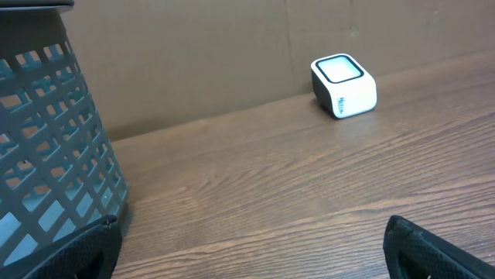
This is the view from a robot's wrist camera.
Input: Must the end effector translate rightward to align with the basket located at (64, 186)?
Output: no
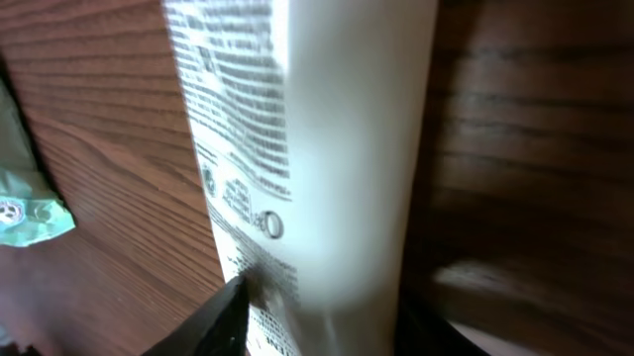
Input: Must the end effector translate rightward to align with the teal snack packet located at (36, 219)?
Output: no
